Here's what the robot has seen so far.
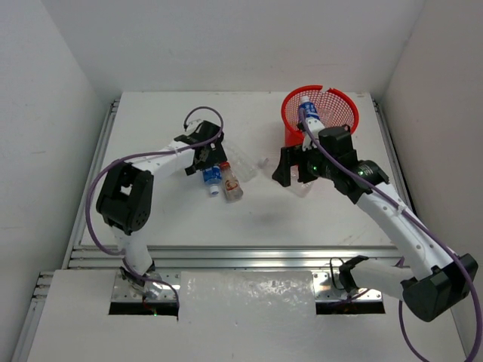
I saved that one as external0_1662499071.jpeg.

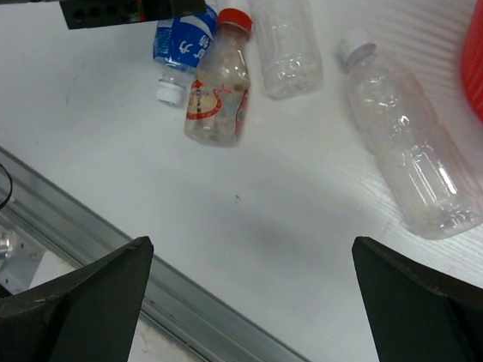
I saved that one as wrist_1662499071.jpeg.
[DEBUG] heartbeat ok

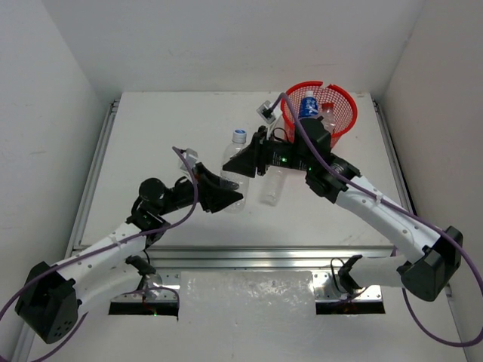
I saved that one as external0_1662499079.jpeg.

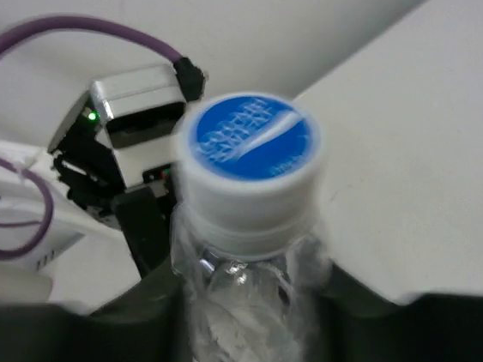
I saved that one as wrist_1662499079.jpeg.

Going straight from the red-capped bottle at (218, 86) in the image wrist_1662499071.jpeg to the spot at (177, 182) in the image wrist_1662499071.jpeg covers 13.0 cm.
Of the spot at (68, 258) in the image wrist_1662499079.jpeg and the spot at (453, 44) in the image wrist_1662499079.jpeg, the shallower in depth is the spot at (453, 44) in the image wrist_1662499079.jpeg.
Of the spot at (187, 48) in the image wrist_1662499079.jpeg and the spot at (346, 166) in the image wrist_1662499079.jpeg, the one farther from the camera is the spot at (187, 48) in the image wrist_1662499079.jpeg.
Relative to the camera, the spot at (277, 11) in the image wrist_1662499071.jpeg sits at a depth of 39.4 cm.
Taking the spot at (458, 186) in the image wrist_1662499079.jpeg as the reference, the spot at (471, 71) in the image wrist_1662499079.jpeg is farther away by 7.5 cm.
